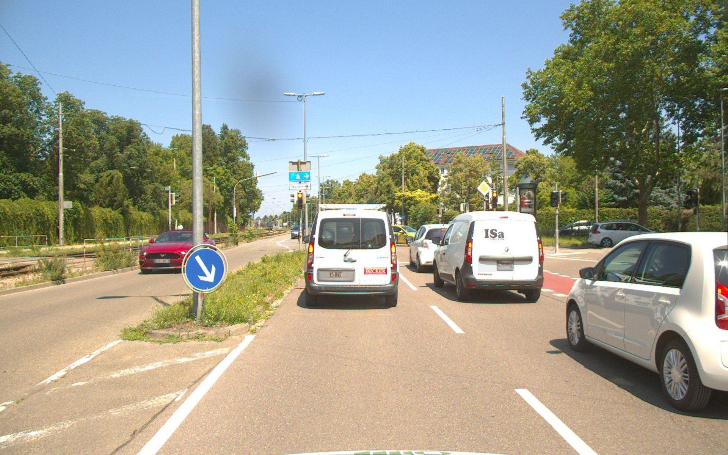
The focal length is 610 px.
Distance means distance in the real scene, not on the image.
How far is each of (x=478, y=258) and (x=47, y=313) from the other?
26.8 feet

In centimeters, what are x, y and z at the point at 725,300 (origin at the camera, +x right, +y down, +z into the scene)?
(289, 60, 498)

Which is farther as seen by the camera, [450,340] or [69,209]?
[69,209]

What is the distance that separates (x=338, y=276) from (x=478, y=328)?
3.09 metres

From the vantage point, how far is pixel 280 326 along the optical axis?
9.23m

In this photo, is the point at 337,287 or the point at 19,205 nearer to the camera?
the point at 337,287

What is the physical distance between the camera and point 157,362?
6759 mm

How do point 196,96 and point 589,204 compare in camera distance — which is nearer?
point 196,96

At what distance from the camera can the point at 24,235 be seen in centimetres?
4208

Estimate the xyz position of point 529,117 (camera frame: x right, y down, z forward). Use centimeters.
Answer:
(1250, -798, 4811)

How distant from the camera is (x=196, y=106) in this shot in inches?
363

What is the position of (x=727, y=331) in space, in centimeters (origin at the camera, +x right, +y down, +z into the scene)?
(287, 82, 491)

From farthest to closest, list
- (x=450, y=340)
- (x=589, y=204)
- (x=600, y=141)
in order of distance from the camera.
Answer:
1. (x=589, y=204)
2. (x=600, y=141)
3. (x=450, y=340)

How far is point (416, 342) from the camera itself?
314 inches

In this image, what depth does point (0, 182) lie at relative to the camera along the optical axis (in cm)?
4532

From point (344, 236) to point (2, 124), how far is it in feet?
144

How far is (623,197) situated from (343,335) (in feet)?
202

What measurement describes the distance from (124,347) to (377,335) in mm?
3279

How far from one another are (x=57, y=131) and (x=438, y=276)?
149 ft

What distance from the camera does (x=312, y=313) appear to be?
10776 mm

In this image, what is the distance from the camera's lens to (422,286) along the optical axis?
15.1 metres

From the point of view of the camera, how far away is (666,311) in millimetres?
5546

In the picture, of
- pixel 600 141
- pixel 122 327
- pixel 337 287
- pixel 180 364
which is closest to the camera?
pixel 180 364
